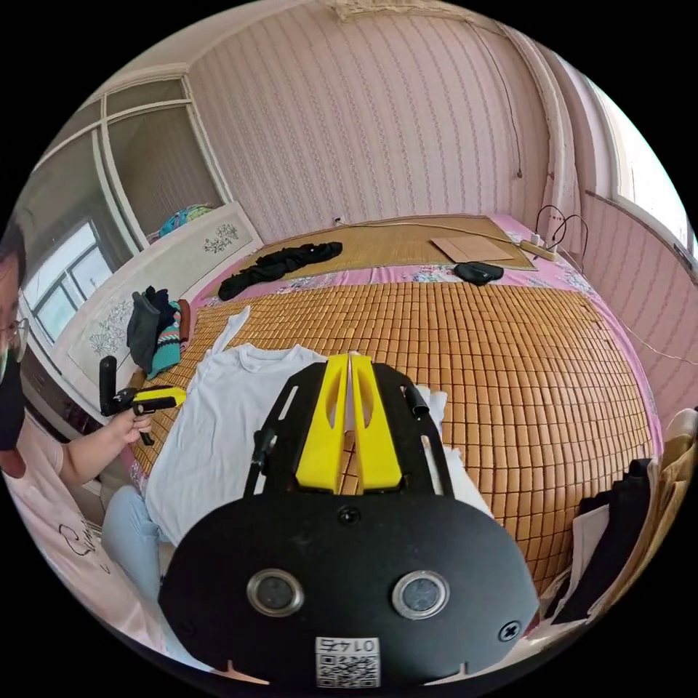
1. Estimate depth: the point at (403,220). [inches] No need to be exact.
47 in
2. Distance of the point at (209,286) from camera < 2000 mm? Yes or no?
Yes
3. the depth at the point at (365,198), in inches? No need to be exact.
50 in
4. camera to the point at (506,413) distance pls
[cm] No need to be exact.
32 cm
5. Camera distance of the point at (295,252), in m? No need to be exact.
1.05 m
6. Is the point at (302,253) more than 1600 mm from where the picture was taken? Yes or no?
No
